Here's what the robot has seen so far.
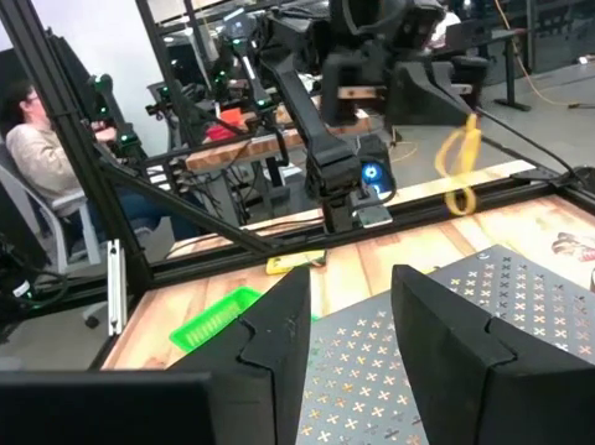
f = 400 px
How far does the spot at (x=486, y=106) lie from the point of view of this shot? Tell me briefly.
The depth is 419.0 centimeters.
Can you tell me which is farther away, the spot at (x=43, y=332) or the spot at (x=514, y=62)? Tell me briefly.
The spot at (x=514, y=62), it's more distant.
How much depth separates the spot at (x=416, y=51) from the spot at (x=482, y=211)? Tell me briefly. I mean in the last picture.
Approximately 28.8 centimeters.
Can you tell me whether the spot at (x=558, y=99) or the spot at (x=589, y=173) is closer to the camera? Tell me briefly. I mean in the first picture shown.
The spot at (x=589, y=173), it seems.
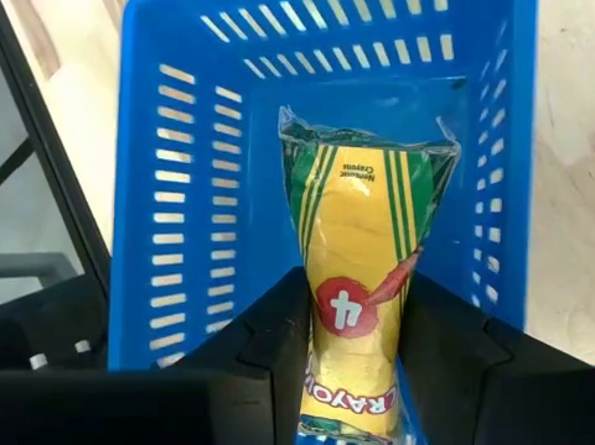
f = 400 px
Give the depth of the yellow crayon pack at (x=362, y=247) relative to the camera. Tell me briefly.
7.9 centimeters, roughly.
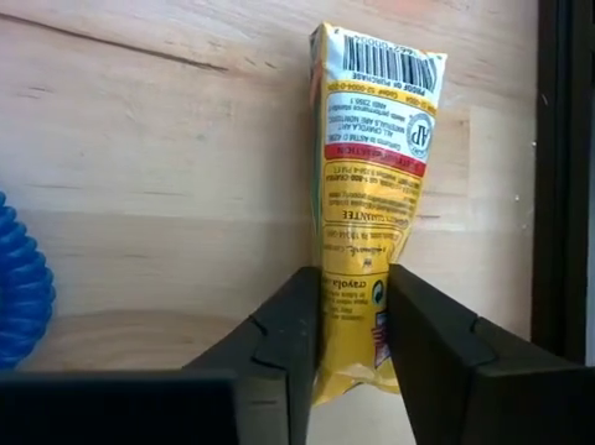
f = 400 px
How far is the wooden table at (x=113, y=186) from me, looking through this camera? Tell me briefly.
Around 9.4 centimeters.
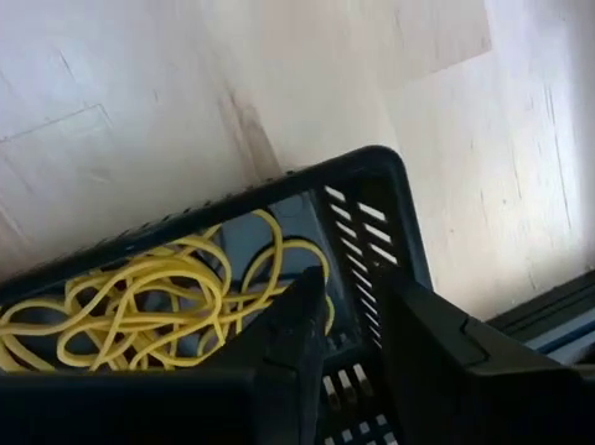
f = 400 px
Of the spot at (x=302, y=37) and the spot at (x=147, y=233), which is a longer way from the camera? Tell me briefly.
The farther one is the spot at (x=302, y=37).
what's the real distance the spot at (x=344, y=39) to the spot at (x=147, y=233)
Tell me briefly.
Looks like 9.2 centimeters.
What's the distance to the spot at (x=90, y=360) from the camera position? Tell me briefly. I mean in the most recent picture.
The depth is 14.4 centimeters.
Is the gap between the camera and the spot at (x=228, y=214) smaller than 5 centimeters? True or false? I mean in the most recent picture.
False.
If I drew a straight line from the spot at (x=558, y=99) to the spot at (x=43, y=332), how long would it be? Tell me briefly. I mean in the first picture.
The distance is about 443.0 centimeters.
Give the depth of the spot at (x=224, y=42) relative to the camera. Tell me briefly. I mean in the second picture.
It's roughly 13.6 centimeters from the lens.
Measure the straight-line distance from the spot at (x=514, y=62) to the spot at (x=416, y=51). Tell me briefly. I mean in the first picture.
About 483.6 centimeters.
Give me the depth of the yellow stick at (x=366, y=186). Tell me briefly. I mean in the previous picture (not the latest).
Roughly 9.2 centimeters.
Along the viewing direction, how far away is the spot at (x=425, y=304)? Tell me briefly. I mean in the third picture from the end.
Roughly 8.2 centimeters from the viewpoint.
